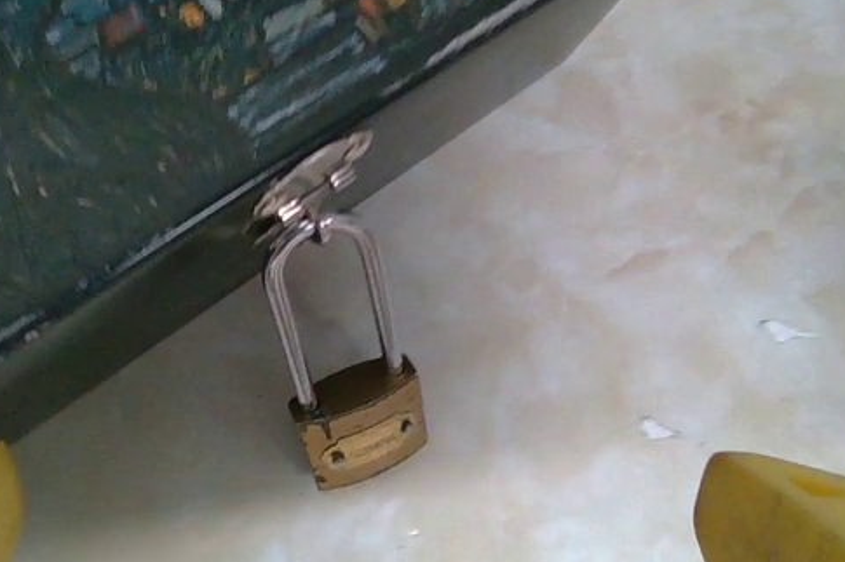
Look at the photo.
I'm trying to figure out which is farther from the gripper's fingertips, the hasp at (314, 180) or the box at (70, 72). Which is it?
The box
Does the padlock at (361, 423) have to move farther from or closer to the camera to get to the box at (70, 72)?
Closer
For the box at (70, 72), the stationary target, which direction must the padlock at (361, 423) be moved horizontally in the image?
Left
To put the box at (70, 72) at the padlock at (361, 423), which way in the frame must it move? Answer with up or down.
Down
